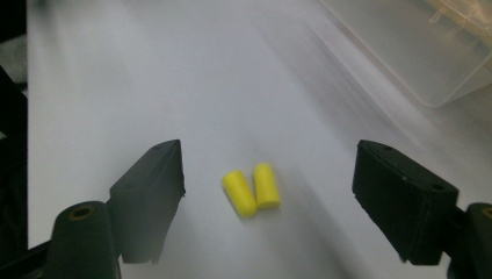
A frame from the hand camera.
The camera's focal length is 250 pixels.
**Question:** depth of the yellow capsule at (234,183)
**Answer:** 14.0 cm

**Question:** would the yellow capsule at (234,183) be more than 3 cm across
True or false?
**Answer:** false

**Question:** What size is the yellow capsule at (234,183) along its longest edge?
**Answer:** 2.6 cm

